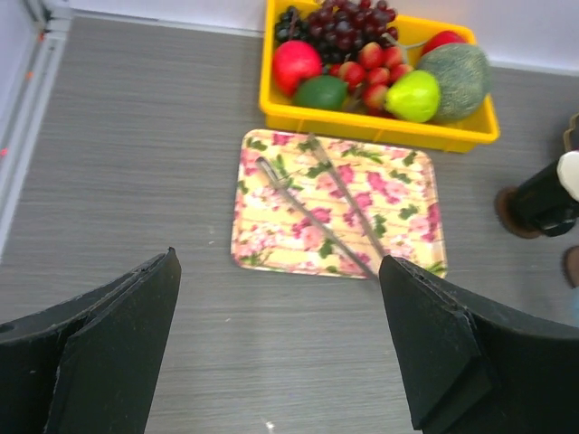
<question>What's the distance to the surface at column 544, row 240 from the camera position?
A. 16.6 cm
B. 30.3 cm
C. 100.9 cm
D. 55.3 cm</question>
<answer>D</answer>
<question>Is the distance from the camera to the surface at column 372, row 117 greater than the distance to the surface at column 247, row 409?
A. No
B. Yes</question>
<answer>B</answer>
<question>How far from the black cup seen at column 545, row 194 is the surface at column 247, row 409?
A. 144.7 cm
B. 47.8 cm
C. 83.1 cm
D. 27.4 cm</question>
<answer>B</answer>
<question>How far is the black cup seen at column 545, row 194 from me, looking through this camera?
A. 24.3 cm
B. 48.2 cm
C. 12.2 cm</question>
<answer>B</answer>
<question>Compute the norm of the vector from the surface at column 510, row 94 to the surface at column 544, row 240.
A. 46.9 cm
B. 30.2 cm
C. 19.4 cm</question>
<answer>B</answer>
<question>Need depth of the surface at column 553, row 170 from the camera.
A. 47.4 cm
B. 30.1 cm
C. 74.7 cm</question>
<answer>A</answer>
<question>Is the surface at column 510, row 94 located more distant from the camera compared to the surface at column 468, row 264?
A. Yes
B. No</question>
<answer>A</answer>
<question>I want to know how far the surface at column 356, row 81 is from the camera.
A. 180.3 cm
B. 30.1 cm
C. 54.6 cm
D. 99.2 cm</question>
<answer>C</answer>
